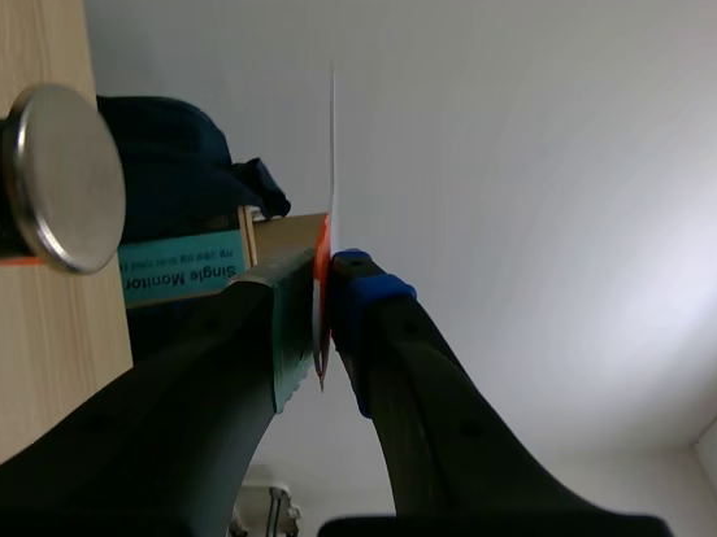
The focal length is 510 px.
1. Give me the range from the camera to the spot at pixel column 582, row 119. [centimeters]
It's about 102.0 cm away.
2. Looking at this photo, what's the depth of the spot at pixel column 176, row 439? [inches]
Its depth is about 2.7 in.
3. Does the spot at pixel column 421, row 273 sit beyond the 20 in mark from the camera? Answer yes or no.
yes
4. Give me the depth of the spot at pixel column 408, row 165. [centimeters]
Its depth is about 106.4 cm.
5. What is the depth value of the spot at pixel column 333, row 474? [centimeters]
223.9 cm, roughly.
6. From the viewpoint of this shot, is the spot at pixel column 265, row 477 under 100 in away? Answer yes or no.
yes
